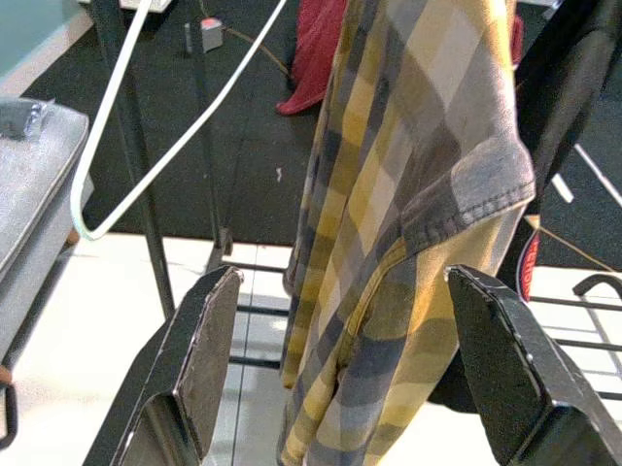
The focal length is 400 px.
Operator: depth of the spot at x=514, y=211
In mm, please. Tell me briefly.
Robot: Relative to the camera, the spot at x=514, y=211 sits at a depth of 143 millimetres.
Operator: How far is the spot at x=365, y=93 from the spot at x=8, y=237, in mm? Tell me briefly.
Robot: The spot at x=365, y=93 and the spot at x=8, y=237 are 640 millimetres apart.
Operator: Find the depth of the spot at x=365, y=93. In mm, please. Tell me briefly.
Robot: Relative to the camera, the spot at x=365, y=93 sits at a depth of 303 millimetres.
